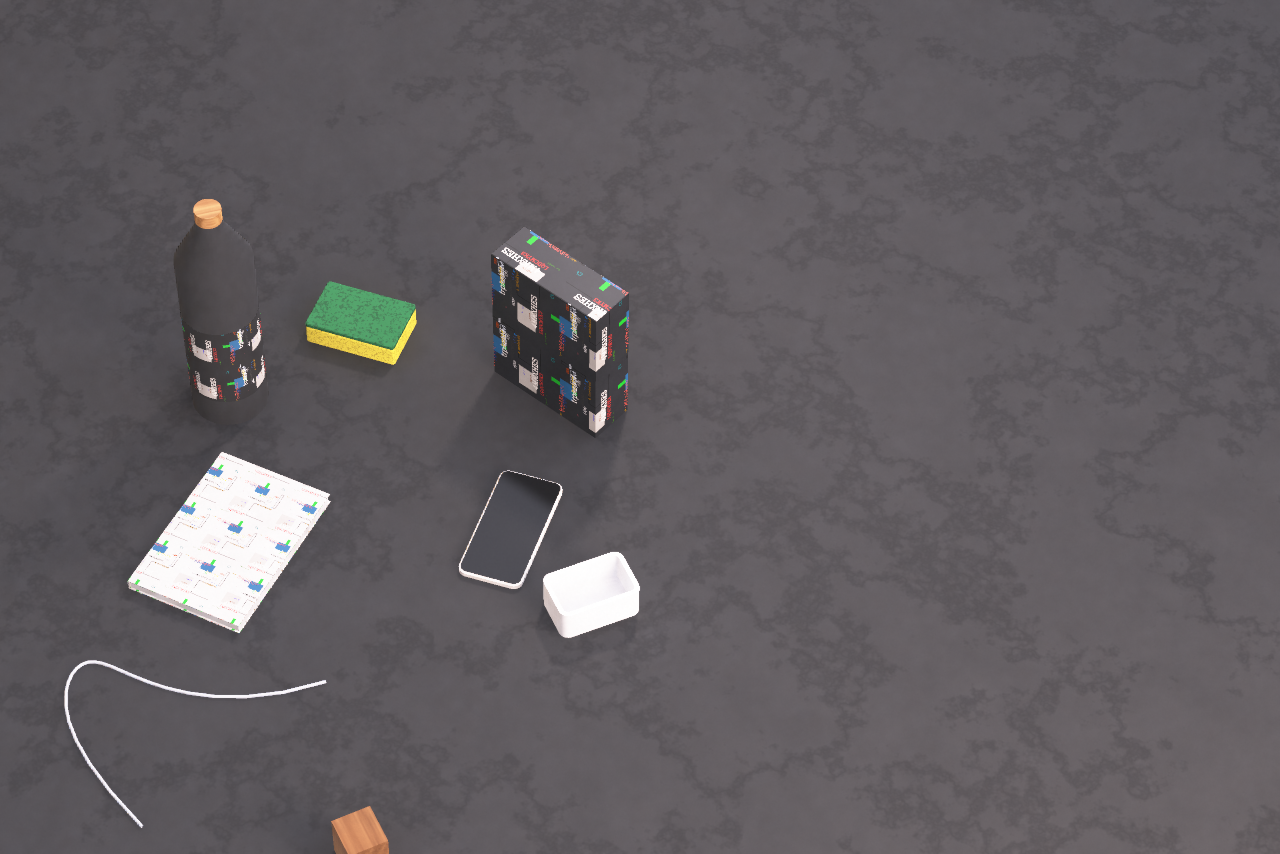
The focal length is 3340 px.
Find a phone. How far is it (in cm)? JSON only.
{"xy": [510, 529], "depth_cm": 371.5}
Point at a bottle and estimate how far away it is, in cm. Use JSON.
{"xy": [221, 319], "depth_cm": 368.0}
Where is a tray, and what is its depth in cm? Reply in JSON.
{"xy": [591, 594], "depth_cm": 366.5}
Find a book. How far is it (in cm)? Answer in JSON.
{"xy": [229, 542], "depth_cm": 369.1}
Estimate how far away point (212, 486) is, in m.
3.742
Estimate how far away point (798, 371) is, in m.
3.881
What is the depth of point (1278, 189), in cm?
408.0
